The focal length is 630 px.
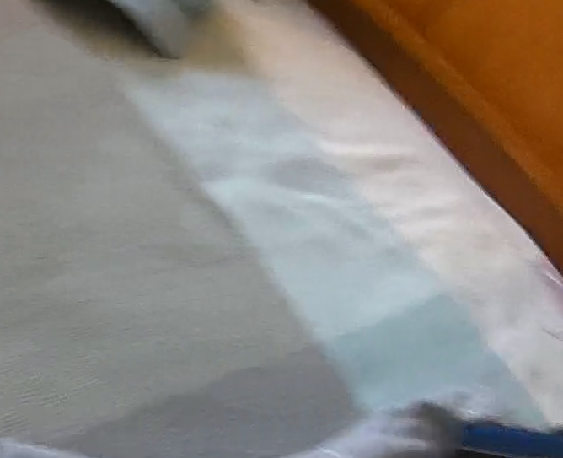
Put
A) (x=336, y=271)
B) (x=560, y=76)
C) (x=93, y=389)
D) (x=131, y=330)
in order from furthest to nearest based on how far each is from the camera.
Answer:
(x=560, y=76), (x=336, y=271), (x=131, y=330), (x=93, y=389)

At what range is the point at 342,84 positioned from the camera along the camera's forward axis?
66.3cm

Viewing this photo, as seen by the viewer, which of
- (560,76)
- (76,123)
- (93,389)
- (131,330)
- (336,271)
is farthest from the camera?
(560,76)

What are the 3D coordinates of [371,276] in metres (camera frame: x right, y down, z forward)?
(0.056, 0.029, 0.394)

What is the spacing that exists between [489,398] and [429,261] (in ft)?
0.408

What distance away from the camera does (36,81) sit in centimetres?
32.8

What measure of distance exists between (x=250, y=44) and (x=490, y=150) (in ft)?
1.090

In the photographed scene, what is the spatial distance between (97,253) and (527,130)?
2.051ft

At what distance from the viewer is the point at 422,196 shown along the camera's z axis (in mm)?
559

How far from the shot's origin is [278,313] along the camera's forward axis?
1.007 ft

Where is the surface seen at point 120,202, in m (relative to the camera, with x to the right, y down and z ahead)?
(-0.076, -0.014, 0.294)

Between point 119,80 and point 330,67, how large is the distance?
1.141ft

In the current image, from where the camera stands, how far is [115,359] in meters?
0.224

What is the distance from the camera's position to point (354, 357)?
0.319m

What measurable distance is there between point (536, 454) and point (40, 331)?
0.730ft

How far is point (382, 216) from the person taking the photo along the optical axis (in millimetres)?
471

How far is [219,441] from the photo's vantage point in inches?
8.87

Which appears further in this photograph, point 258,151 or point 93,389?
point 258,151

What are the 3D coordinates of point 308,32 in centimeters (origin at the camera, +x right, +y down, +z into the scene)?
(3.4, -24.2, 74.6)

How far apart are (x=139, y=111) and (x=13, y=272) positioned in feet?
0.553

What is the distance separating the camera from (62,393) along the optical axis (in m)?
0.199

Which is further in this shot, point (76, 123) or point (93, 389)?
point (76, 123)
